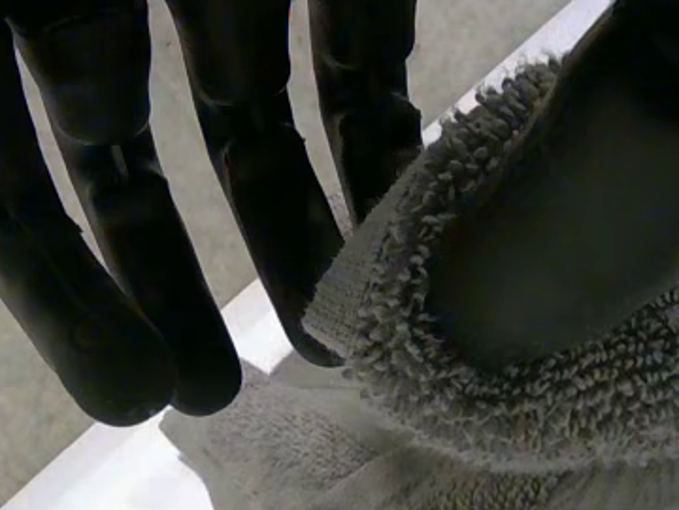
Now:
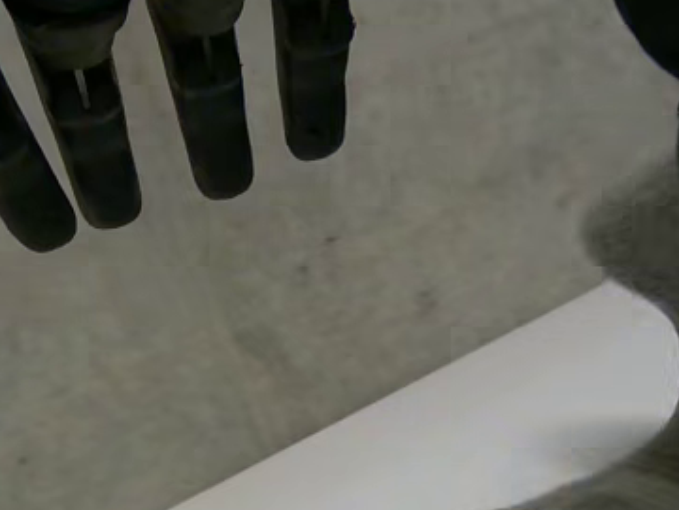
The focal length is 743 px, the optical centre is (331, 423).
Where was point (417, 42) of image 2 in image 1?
out of view
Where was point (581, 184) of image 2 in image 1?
out of view
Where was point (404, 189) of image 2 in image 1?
out of view
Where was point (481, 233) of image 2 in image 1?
out of view
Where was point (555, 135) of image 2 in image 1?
out of view
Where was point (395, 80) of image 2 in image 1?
out of view
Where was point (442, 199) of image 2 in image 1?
out of view
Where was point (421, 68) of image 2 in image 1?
out of view
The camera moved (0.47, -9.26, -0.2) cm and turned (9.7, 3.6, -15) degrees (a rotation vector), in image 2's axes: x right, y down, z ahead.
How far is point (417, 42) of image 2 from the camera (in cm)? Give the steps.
In image 1: out of view, so can't triangulate
Depth by eye ~ 73.0 cm
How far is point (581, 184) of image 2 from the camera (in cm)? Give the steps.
In image 1: out of view, so can't triangulate
Depth by eye ~ 82.4 cm
